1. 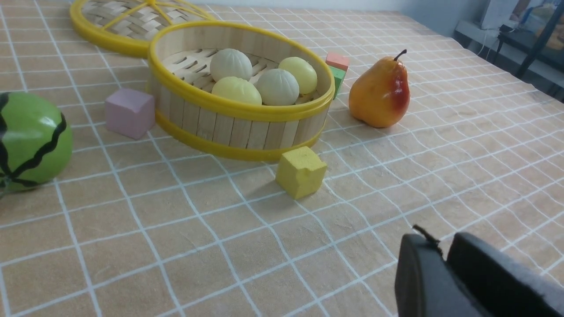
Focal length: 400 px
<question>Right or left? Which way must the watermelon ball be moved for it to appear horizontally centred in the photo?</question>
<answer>right</answer>
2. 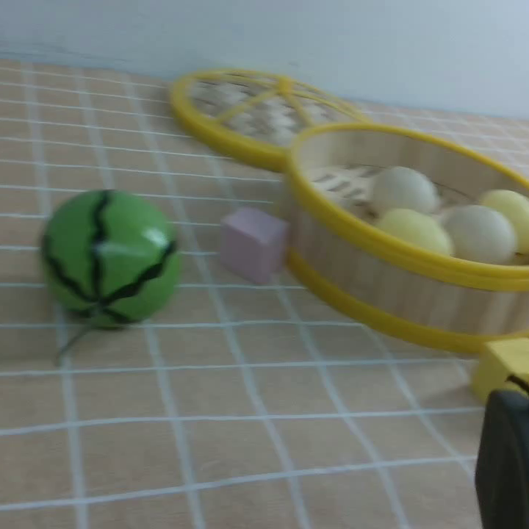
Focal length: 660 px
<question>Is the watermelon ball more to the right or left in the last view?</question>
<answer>left</answer>
